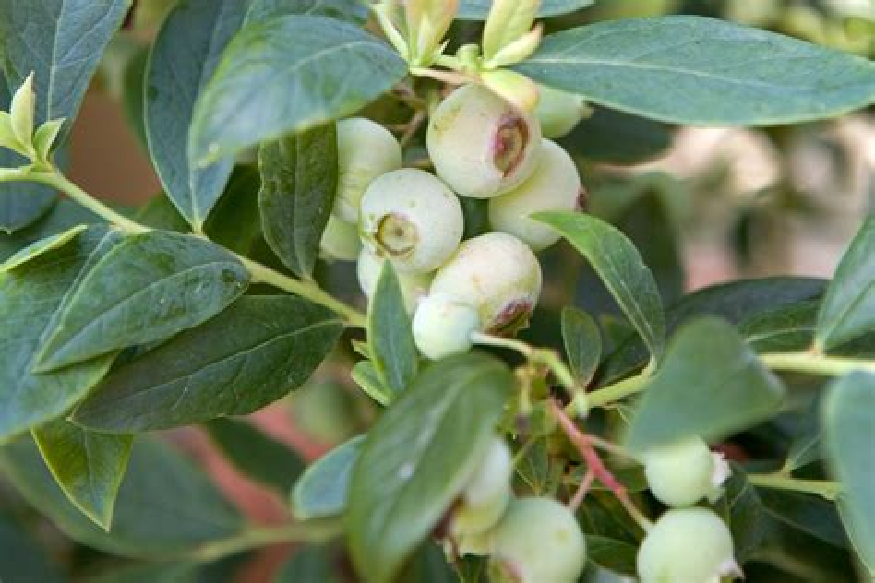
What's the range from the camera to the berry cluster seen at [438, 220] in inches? 8.3
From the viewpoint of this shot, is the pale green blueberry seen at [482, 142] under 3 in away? No.
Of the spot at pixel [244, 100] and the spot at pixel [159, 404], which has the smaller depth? spot at pixel [244, 100]
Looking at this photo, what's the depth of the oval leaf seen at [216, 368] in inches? 8.6
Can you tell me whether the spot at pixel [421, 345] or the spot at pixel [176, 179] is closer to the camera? spot at pixel [421, 345]
